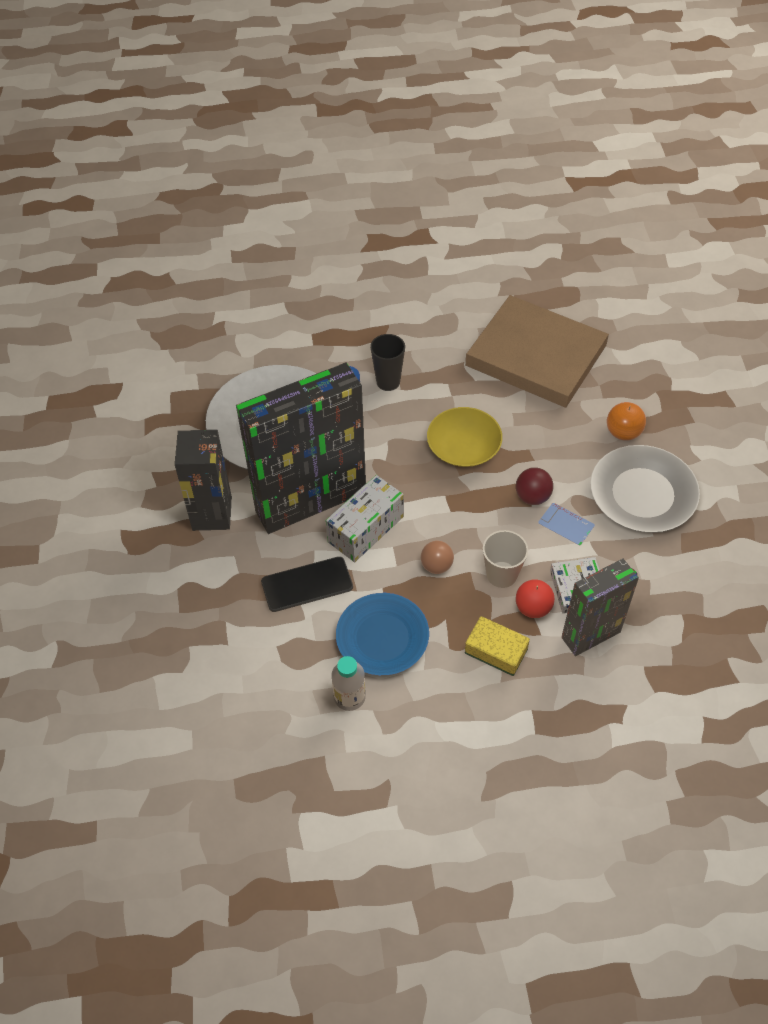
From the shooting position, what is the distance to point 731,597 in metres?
1.889

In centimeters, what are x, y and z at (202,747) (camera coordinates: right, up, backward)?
(-28.3, -36.7, -174.6)

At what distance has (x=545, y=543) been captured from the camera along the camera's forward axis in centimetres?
195.5

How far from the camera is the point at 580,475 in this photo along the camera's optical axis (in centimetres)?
203.9

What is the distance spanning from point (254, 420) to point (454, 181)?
1.041 meters

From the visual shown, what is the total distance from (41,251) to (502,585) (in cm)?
126.0

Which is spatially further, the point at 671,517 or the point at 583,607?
the point at 671,517

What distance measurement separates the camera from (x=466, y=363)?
2.188m

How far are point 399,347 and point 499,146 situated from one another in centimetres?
74.3

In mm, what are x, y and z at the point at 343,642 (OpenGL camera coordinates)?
(-66, -213, -1832)

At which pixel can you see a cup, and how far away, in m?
[388, 360], 2.075 m

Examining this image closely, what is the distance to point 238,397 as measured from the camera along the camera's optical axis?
2.143 meters

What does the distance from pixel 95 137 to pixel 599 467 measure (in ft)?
4.769

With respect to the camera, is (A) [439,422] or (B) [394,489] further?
(A) [439,422]

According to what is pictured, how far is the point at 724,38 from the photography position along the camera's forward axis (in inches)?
110.86

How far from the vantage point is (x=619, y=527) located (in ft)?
6.472

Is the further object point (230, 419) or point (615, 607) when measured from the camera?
point (230, 419)

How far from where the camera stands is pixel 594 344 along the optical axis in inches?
85.71
